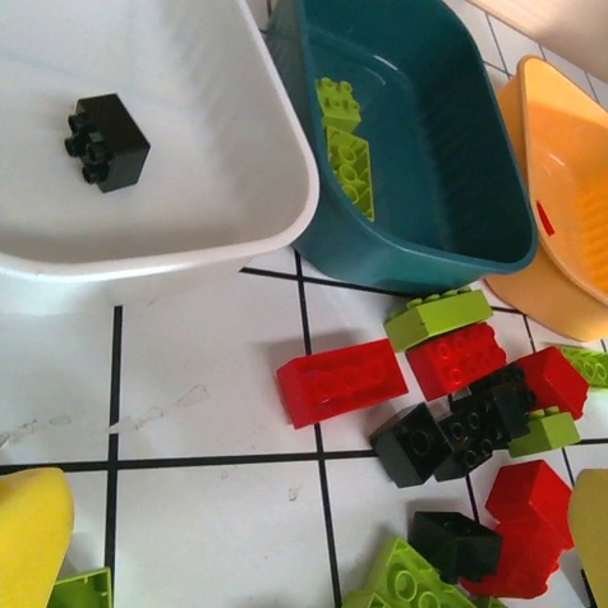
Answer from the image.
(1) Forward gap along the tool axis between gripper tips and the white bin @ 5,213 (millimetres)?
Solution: approximately 145 millimetres
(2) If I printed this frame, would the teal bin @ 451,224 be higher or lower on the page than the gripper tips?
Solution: higher
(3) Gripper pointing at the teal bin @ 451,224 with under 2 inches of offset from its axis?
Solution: no
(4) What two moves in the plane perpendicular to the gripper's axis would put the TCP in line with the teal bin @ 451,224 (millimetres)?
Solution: right: 100 millimetres and down: 37 millimetres
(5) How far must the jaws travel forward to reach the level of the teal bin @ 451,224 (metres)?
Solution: approximately 0.292 metres
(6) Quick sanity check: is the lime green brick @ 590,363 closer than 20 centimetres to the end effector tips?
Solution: no
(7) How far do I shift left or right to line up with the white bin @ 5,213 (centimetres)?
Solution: left: 13.6 centimetres
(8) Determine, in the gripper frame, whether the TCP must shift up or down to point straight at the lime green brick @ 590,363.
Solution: down
